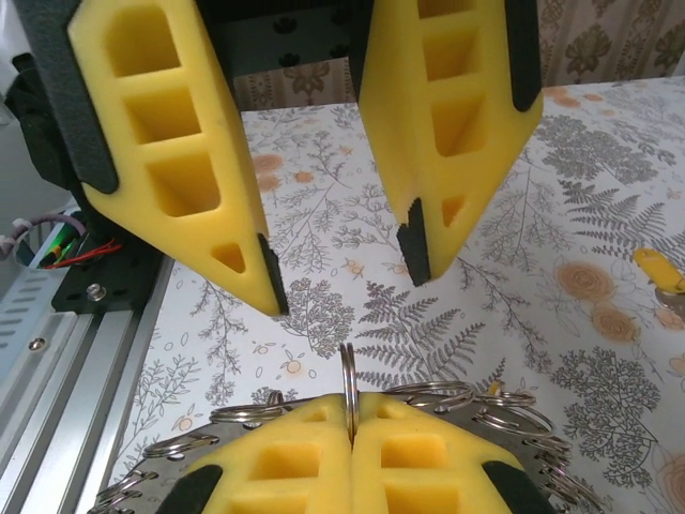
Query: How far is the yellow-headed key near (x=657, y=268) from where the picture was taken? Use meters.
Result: 0.311 m
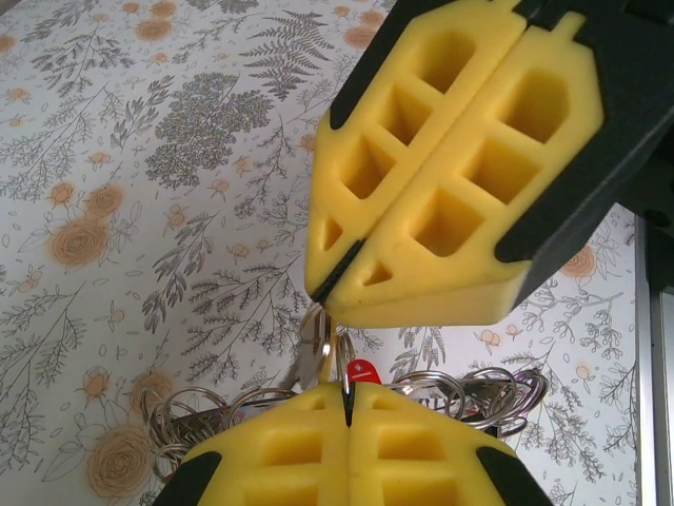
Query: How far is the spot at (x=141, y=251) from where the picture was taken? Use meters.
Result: 0.324 m
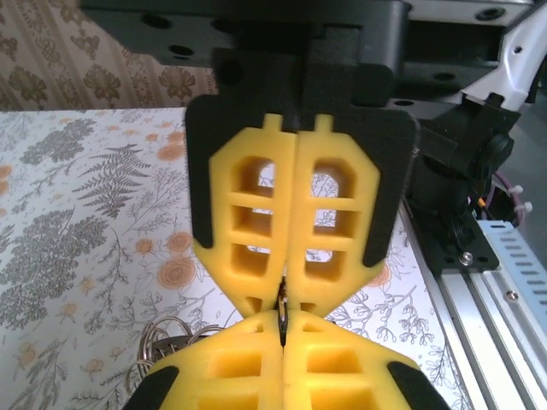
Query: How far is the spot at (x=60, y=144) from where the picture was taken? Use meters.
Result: 0.517 m
